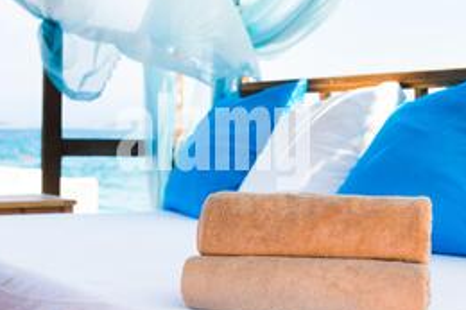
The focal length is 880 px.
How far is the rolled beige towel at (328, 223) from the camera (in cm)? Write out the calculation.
Opposite edges: (198, 223), (431, 230)
True size ≈ 34.0 cm
Apparent size = √((431 - 198)² + (230 - 223)²) = 233 px
Distance = focal length × true size / apparent size = 880 × 34.0 / 233 = 128.4 cm
